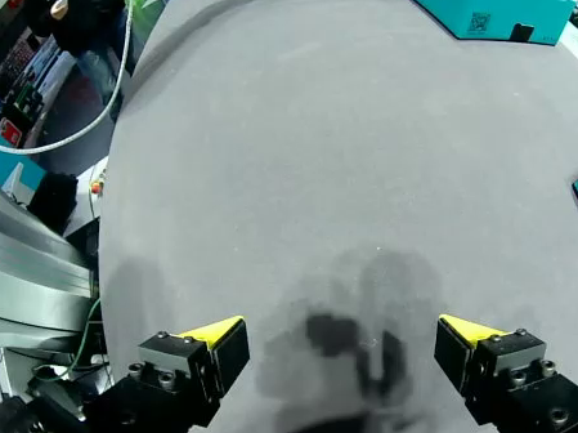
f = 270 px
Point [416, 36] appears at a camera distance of 0.340 meters.
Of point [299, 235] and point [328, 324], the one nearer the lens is point [328, 324].
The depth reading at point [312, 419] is 0.195 meters.
